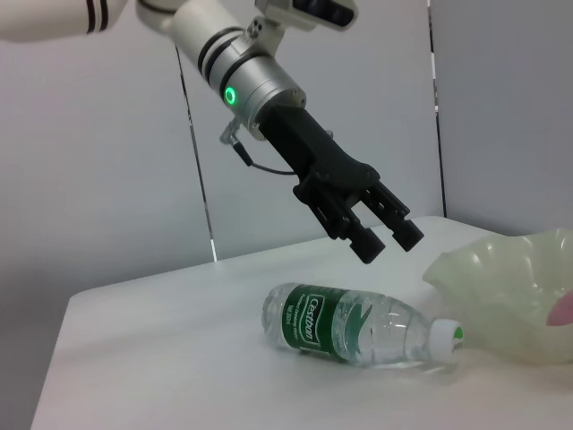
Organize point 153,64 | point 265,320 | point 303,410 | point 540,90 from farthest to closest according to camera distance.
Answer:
1. point 153,64
2. point 540,90
3. point 265,320
4. point 303,410

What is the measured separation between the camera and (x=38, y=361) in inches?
32.62

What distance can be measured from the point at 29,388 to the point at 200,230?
0.350 m

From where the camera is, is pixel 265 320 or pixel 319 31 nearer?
pixel 265 320

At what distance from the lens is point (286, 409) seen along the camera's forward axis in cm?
41.9

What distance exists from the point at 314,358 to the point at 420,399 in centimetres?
11.4

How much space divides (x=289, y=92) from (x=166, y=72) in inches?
16.43

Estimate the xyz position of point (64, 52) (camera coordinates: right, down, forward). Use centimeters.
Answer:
(-31.5, -22.7, 75.8)

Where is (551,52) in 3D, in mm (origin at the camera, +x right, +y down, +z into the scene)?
(305, -193, 646)

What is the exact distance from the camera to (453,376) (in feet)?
1.413

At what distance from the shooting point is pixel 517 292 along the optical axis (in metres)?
0.542

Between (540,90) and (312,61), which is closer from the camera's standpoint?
(540,90)

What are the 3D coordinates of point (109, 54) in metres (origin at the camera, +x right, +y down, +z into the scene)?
(-0.259, -0.229, 0.773)

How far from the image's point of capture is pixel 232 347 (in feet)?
1.773

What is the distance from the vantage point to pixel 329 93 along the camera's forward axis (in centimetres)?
86.4

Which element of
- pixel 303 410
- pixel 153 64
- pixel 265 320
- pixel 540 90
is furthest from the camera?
pixel 153 64

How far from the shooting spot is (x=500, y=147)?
773 millimetres

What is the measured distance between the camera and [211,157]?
839 mm

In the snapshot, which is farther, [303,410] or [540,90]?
[540,90]

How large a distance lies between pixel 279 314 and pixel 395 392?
124mm

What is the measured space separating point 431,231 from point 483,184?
0.345 ft

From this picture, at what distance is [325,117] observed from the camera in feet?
2.854

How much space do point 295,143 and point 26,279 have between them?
22.34 inches
